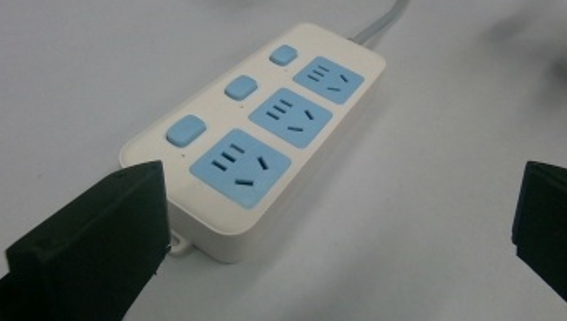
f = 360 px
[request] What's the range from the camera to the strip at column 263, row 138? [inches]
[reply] 7.0
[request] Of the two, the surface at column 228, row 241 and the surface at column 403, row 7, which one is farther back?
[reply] surface at column 403, row 7
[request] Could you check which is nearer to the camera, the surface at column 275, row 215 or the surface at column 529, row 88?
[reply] surface at column 275, row 215
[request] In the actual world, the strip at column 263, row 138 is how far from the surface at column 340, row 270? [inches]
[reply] 2.9
